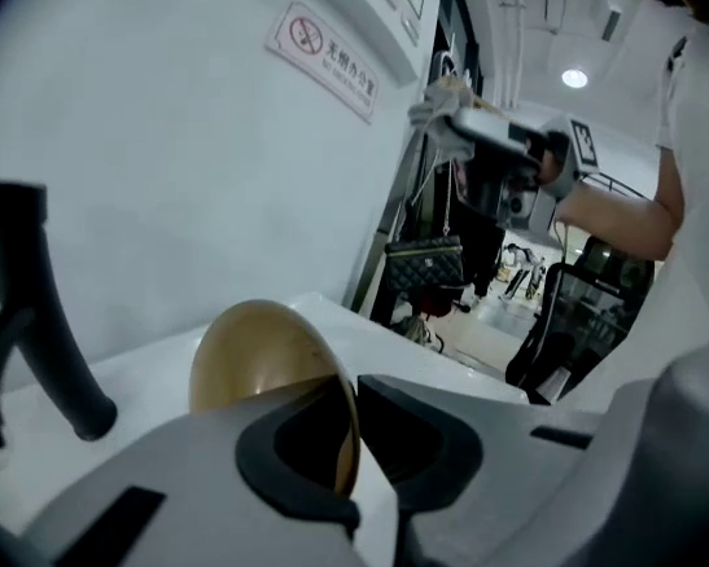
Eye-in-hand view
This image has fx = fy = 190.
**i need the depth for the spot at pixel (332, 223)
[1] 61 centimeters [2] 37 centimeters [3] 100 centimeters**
2

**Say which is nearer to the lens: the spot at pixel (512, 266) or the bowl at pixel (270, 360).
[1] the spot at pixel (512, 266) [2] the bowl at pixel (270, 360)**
2

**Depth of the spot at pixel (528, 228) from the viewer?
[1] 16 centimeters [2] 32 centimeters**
1

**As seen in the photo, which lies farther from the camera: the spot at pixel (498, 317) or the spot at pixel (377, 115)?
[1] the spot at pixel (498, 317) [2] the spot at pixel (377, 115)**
1

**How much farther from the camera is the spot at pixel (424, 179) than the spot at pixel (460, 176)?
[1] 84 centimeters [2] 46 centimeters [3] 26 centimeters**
3

